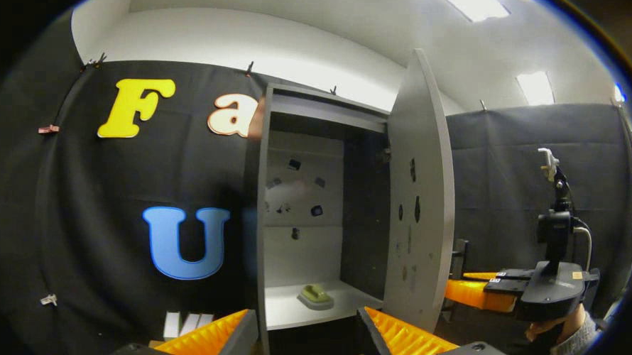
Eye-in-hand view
Between pixel (x=401, y=217) and the cabinet at (x=314, y=230), the one that comes first in depth is pixel (x=401, y=217).
In this image, the depth of pixel (x=341, y=265) is roughly 0.836 metres.
Along the camera's viewing axis, pixel (x=155, y=167) is 0.678 metres out.
